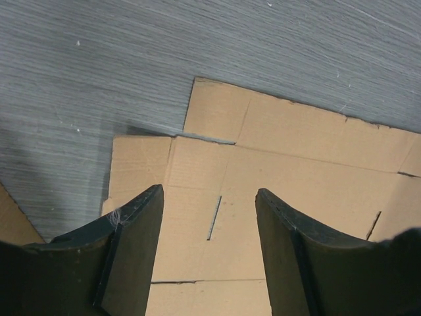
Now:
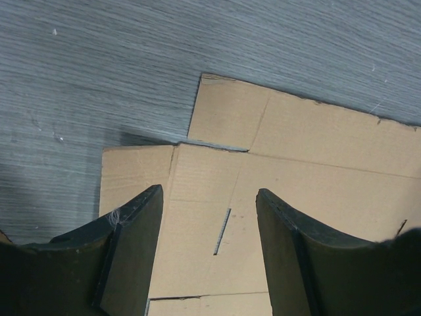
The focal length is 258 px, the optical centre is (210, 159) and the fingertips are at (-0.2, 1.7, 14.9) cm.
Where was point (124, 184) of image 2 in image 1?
[130, 167]
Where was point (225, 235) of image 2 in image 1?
[217, 221]
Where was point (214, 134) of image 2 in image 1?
[205, 129]
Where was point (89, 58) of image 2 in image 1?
[104, 64]
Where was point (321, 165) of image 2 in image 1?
[299, 158]
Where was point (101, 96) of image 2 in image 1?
[112, 95]
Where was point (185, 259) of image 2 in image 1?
[181, 243]
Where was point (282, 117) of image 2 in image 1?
[263, 114]
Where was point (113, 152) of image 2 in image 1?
[122, 139]
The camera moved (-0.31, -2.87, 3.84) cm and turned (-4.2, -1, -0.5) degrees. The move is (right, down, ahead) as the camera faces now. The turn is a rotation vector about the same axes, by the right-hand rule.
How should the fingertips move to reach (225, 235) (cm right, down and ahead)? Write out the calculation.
In image 1: (217, 221)
Lens distortion: small
Without the rotation = (217, 221) rotated by (4.2, 1, 0.5) degrees = (221, 201)
Shift in y = 201 − 235 = -34 px
Pixels from centre = 201 − 159 = 42 px
Depth = (focal length × move down − pixels from centre × move ahead) ÷ shift = (258 × (-2.87) − 42 × 3.84) ÷ (-34) = (-740.46 − 161.28) ÷ (-34) = -901.74 ÷ (-34) = 26.5 cm
Right of the camera = (x − centre x) × depth ÷ focal length = (225 − 210) × 26.5 ÷ 258 = 1.5 cm
Down from the camera = (y − centre y) × depth ÷ focal length = (235 − 159) × 26.5 ÷ 258 = 7.8 cm
From the fingertips = (right, down, depth) − fingertips = (1.5, 7.8, 26.5) − (-0.2, 1.7, 14.9) = (1.7, 6.1, 11.6) cm
Between the fingers? no
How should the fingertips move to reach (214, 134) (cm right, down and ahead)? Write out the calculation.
In image 1: (205, 129)
Lens distortion: small
Without the rotation = (205, 129) rotated by (4.2, 1, 0.5) degrees = (210, 110)
Shift in y = 110 − 134 = -24 px
Pixels from centre = 110 − 159 = -49 px
Depth = (focal length × move down − pixels from centre × move ahead) ÷ shift = (258 × (-2.87) − (-49) × 3.84) ÷ (-24) = (-740.46 − (-188.16)) ÷ (-24) = -552.3 ÷ (-24) = 23.0 cm
Right of the camera = (x − centre x) × depth ÷ focal length = (214 − 210) × 23.0 ÷ 258 = 0.4 cm
Down from the camera = (y − centre y) × depth ÷ focal length = (134 − 159) × 23.0 ÷ 258 = -2.2 cm
From the fingertips = (right, down, depth) − fingertips = (0.4, -2.2, 23.0) − (-0.2, 1.7, 14.9) = (0.6, -3.9, 8.1) cm
Between the fingers? no
